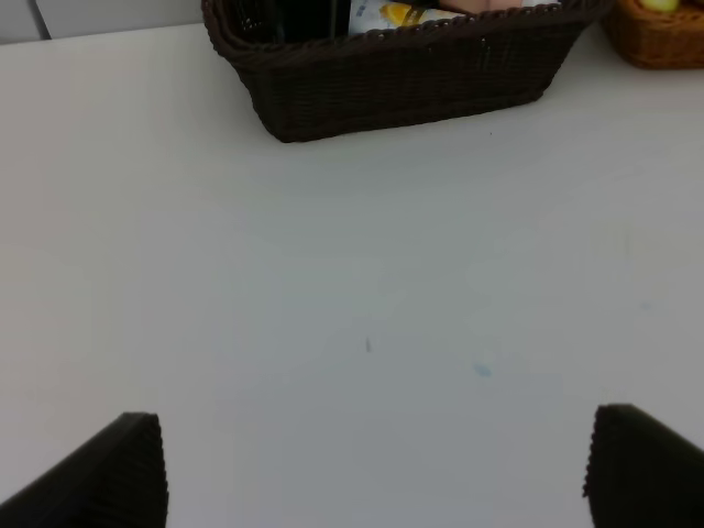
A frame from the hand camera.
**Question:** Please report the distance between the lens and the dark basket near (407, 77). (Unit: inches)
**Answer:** Roughly 19.8 in

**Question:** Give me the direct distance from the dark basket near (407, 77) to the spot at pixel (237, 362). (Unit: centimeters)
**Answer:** Roughly 24.5 cm

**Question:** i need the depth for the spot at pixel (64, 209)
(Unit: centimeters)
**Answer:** Roughly 50.0 cm

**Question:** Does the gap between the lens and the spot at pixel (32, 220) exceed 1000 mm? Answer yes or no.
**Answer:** No

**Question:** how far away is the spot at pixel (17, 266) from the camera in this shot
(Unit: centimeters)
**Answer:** Roughly 46.8 cm

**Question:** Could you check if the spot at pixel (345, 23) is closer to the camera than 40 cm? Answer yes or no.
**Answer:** No

